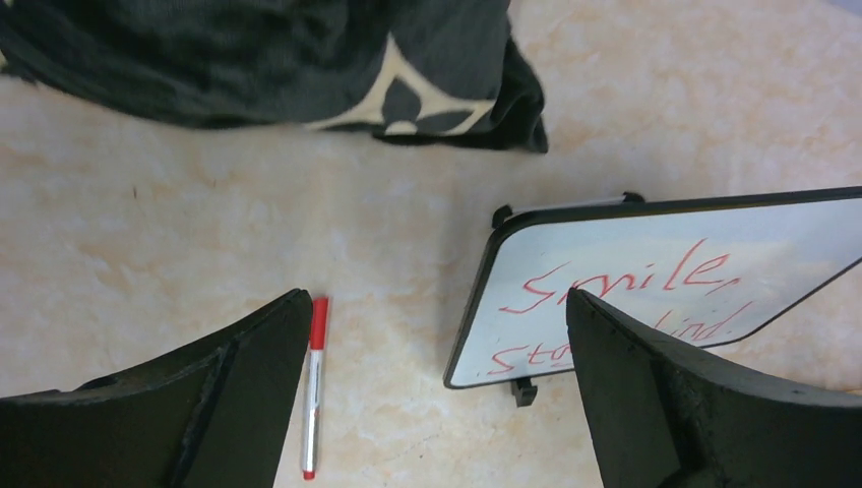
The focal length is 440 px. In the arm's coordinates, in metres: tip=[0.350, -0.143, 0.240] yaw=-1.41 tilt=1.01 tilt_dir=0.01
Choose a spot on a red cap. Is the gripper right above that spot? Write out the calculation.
Red cap: at (321, 341)
Where the gripper would land: (374, 299)
Offset right in the picture ~ -0.042 m
Offset up in the picture ~ -0.034 m
Picture right, in the arm's axes = (cos(yaw), sin(yaw)) = (cos(-1.41), sin(-1.41)) = (0.160, -0.987)
Picture up, in the arm's axes = (-sin(yaw), cos(yaw)) = (0.987, 0.160)
Move = offset right * picture right + offset up * picture up = -0.042 * (0.160, -0.987) + (-0.034) * (0.987, 0.160) = (-0.040, 0.036) m
New position = tip + move = (0.350, -0.143) + (-0.040, 0.036) = (0.310, -0.107) m
Length of the move = sqrt((-0.040)**2 + 0.036**2) = 0.054 m
Lined up (within 0.02 m)? 0.054 >= 0.02, so no
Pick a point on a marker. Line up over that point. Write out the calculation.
Marker: at (312, 395)
Where the gripper would land: (374, 299)
Offset right in the picture ~ -0.048 m
Offset up in the picture ~ -0.075 m
Picture right, in the arm's axes = (cos(yaw), sin(yaw)) = (cos(-1.41), sin(-1.41)) = (0.160, -0.987)
Picture up, in the arm's axes = (-sin(yaw), cos(yaw)) = (0.987, 0.160)
Move = offset right * picture right + offset up * picture up = -0.048 * (0.160, -0.987) + (-0.075) * (0.987, 0.160) = (-0.082, 0.035) m
New position = tip + move = (0.350, -0.143) + (-0.082, 0.035) = (0.268, -0.108) m
Length of the move = sqrt((-0.082)**2 + 0.035**2) = 0.089 m
Lined up already (within 0.02 m)? 0.089 >= 0.02, so no
